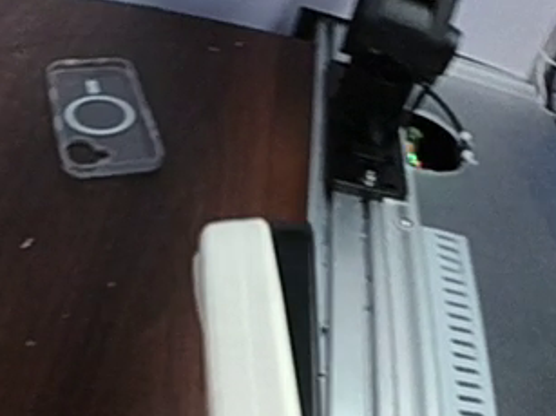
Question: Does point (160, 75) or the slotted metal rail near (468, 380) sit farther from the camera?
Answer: point (160, 75)

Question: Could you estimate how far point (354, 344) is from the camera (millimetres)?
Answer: 372

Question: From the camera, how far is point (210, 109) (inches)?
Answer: 20.5

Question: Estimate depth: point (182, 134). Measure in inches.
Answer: 19.1

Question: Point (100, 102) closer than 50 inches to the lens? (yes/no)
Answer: Yes

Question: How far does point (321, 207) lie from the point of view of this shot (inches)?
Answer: 18.1

